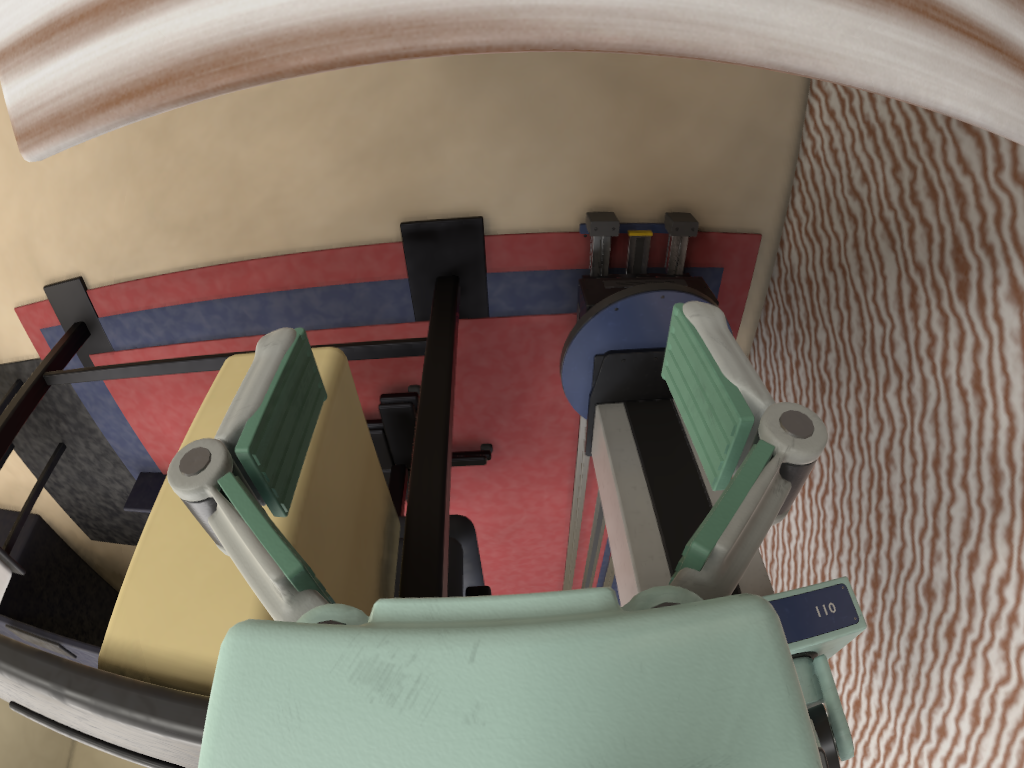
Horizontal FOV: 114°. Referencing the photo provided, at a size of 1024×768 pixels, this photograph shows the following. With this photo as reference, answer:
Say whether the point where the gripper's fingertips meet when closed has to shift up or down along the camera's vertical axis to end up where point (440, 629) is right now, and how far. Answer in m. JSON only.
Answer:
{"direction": "down", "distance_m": 0.038}

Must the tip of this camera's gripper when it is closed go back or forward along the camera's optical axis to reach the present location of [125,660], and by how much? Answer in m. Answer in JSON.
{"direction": "forward", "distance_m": 0.141}

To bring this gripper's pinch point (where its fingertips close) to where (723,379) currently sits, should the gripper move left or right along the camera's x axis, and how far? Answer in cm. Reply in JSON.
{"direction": "right", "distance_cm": 5.2}

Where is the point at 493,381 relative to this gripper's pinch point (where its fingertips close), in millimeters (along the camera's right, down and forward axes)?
(-48, 2, 1342)

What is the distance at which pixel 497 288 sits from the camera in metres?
1.286

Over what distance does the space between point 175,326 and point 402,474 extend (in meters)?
0.839

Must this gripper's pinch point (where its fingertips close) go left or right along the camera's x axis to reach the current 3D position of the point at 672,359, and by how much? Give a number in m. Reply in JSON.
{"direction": "right", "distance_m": 0.048}

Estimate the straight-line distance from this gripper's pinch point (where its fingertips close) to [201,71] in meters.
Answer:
0.160

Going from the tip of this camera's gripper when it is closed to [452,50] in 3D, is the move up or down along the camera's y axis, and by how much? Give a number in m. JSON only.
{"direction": "up", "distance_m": 0.112}

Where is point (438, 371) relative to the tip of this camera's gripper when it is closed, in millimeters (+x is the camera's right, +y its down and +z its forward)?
(-134, -14, 833)

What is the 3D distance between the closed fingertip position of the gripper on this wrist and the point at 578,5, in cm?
12.8

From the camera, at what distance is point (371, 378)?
144.7 centimetres

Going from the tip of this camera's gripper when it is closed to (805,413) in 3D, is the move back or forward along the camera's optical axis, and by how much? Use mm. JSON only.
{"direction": "back", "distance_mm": 42}

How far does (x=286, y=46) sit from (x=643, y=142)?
1079 mm

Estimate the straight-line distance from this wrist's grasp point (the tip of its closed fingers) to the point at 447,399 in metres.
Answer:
0.784

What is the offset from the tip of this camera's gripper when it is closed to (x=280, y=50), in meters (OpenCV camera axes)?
(-0.080, -0.113, 0.012)

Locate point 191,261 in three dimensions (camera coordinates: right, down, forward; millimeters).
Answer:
(-869, -332, 1176)

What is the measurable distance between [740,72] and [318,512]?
119.3 centimetres

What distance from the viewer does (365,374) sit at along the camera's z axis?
1.436 m

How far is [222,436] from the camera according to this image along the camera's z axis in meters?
0.097
